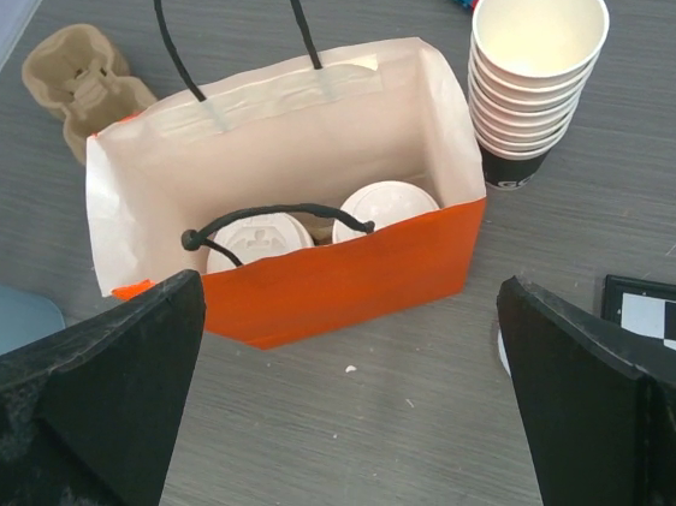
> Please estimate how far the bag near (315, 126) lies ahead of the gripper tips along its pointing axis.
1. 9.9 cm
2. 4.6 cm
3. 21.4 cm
3.
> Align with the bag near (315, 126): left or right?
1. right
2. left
2.
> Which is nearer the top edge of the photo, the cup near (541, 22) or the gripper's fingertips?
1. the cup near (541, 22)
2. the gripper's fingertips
1.
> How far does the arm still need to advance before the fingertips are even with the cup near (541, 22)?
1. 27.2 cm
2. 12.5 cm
1.
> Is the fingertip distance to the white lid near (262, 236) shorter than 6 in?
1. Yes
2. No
2.
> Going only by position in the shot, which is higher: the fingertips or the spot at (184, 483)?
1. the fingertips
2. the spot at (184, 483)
1.
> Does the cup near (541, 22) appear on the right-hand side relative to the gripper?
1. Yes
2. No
1.
